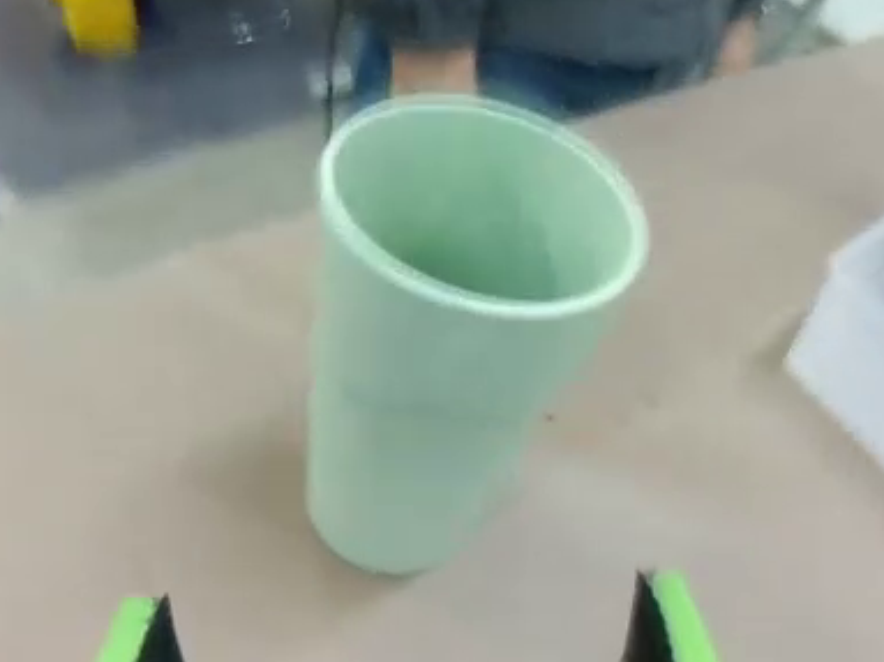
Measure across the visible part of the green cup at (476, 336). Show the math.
Actual size ≈ 7.6 cm
Edges: (313, 330), (594, 342)
Apparent size = sqrt((594 - 313)^2 + (342 - 330)^2) = 281 px
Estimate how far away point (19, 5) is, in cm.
209.4
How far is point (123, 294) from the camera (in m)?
0.392
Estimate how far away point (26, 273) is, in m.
1.482
